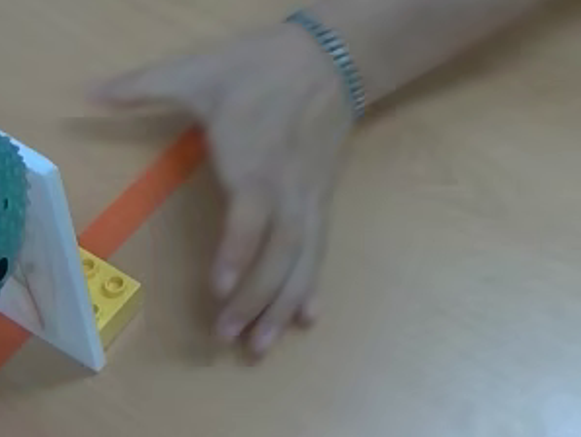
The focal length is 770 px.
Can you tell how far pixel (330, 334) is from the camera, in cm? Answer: 37.0cm.
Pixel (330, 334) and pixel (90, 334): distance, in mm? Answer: 107mm.
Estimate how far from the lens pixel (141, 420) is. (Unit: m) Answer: 0.347m.
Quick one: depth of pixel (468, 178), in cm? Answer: 42.3cm.
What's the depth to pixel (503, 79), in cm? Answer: 46.6cm.
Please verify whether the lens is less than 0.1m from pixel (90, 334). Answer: No.
